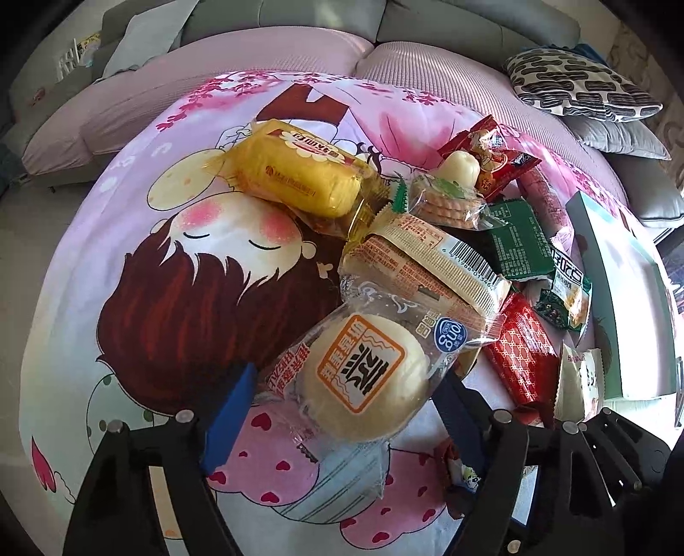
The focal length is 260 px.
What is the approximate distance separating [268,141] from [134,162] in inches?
6.60

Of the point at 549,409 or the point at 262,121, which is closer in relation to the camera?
the point at 549,409

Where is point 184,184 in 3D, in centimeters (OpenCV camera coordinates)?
(-11.7, -8.2, 15.9)

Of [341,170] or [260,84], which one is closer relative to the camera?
[341,170]

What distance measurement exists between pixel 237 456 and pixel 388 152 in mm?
244

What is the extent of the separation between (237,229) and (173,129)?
170mm

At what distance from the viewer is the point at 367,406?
0.286 ft

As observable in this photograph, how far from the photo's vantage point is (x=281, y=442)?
4.46 inches

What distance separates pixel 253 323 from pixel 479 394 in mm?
113

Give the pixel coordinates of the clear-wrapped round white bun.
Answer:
[364,385]

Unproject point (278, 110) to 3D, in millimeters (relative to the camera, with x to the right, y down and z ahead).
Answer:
(-61, -179, 205)

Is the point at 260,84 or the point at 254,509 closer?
the point at 254,509

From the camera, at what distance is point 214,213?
15.4 centimetres

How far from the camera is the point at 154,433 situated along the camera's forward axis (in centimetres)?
6.1

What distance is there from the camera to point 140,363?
0.112 metres

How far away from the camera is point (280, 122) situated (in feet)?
0.452

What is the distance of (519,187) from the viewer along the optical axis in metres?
0.190

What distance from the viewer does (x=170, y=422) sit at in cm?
6.7
